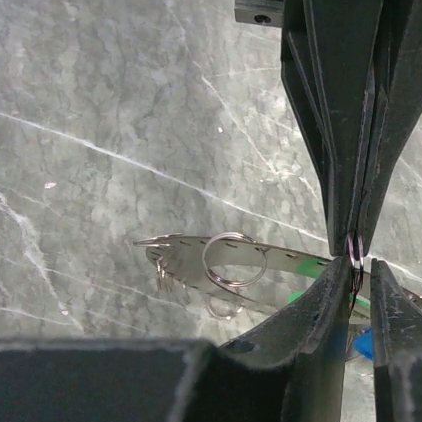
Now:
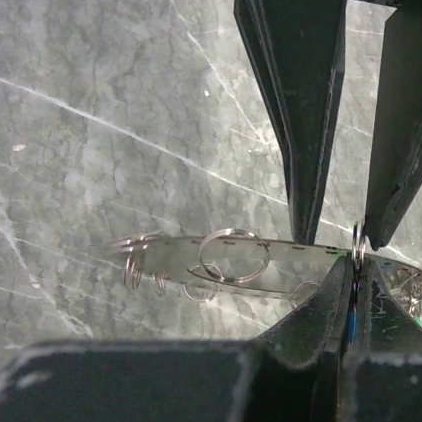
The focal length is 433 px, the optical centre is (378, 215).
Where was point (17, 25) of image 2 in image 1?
[49, 77]
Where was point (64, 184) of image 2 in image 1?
[91, 217]
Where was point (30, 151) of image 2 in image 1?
[60, 188]
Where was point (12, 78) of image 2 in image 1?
[44, 123]
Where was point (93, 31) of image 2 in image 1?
[117, 79]
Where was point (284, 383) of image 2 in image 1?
on the gripper
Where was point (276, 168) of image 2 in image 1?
[287, 196]
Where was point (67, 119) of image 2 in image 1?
[93, 158]
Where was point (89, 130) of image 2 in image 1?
[113, 167]
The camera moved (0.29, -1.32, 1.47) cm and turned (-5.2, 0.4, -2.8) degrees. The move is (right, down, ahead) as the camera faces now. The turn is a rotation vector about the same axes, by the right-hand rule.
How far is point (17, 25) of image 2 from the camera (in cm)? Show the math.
In image 1: (49, 77)
Lens distortion: too large to triangulate
Estimated depth ≈ 25.6 cm
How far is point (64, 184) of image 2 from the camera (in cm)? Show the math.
In image 1: (91, 217)
Lens distortion: too large to triangulate
Estimated depth ≈ 24.2 cm
